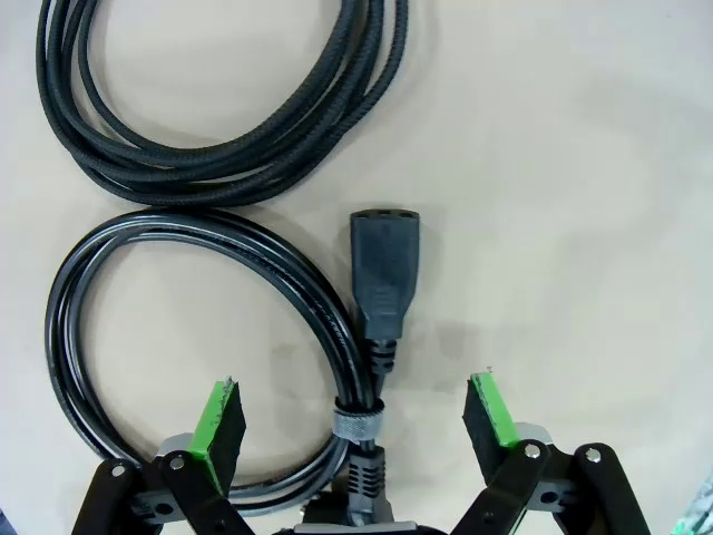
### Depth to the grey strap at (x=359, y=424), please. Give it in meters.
0.141 m

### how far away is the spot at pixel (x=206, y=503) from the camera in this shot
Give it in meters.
0.077 m

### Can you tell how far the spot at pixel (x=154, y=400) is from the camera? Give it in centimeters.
16.7 cm

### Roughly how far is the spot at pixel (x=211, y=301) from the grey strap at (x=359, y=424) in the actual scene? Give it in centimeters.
7.4 cm

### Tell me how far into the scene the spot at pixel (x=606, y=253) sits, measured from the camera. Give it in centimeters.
14.2 cm

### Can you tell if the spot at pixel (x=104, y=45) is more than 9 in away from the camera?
nope

